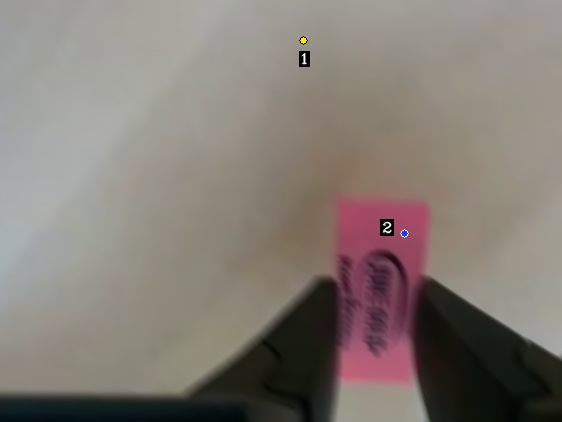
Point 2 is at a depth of 4.0 inches.
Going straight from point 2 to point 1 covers 2.4 inches.
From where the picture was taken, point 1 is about 5.1 inches away.
